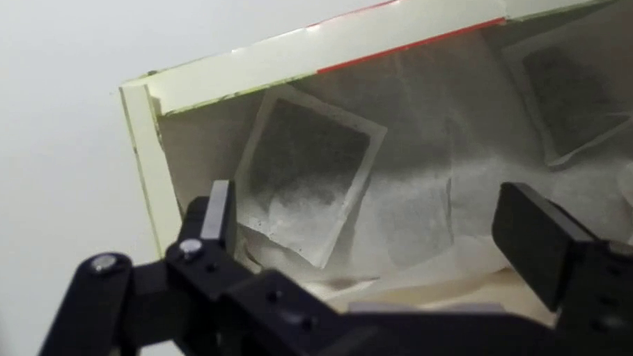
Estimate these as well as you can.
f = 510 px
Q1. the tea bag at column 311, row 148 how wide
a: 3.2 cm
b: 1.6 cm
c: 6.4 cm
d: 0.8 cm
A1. c: 6.4 cm

